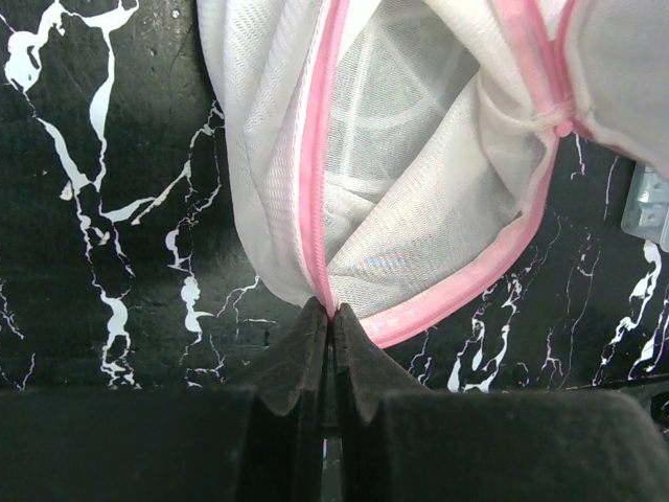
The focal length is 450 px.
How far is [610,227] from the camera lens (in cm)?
29.2

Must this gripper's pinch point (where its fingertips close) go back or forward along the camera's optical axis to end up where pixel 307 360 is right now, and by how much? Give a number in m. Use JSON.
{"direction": "back", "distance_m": 0.057}

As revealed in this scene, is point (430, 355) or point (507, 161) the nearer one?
point (507, 161)

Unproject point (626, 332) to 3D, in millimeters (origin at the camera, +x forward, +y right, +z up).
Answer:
(332, 218, -60)

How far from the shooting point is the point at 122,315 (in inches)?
8.09

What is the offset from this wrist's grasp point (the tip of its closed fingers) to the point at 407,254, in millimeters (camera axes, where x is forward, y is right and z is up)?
(57, 35, 17)

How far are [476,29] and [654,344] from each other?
30.4 centimetres

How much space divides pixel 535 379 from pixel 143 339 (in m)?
0.257

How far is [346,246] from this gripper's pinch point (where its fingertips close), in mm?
52

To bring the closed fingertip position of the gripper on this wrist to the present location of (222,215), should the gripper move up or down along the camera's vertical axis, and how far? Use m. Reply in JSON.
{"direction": "up", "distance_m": 0.035}

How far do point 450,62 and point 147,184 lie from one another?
149 millimetres

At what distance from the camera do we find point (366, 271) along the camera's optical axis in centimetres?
20.0

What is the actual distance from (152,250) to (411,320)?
11.7cm

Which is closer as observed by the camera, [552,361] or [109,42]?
[109,42]

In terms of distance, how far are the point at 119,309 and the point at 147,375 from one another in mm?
38

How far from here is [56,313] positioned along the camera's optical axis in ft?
0.642

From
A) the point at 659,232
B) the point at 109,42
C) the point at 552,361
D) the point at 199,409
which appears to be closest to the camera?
the point at 199,409

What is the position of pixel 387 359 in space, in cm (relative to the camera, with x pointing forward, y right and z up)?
(9.4, 1.1, -2.2)

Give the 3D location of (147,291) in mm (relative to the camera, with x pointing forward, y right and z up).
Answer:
(206, -85, -18)

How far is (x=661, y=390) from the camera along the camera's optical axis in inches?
14.54

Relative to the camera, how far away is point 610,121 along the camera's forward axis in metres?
0.179

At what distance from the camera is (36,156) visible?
17.5cm

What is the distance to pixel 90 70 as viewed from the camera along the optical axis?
17.3cm

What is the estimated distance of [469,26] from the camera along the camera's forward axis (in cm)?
18.0

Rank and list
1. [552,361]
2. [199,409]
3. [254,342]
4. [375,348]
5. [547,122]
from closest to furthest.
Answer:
[199,409] → [375,348] → [547,122] → [254,342] → [552,361]

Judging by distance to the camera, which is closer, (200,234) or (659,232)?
(200,234)

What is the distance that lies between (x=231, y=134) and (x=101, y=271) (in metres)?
0.084
